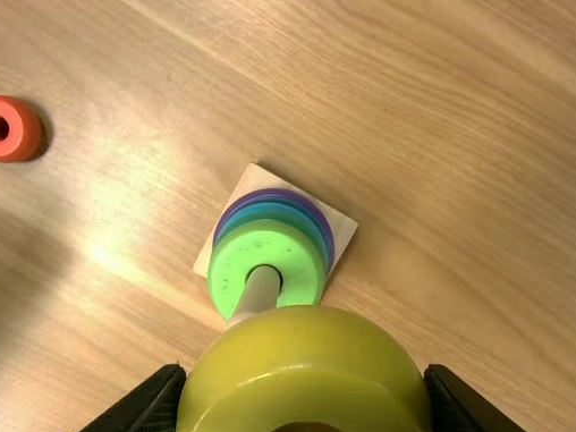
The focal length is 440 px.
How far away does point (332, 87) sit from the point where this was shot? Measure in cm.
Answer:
30.3
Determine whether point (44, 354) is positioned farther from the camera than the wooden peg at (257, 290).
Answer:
Yes.
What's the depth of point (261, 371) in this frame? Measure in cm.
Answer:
7.9
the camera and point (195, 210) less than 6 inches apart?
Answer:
No.
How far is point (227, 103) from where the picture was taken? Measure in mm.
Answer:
306
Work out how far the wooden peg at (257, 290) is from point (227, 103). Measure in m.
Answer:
0.173
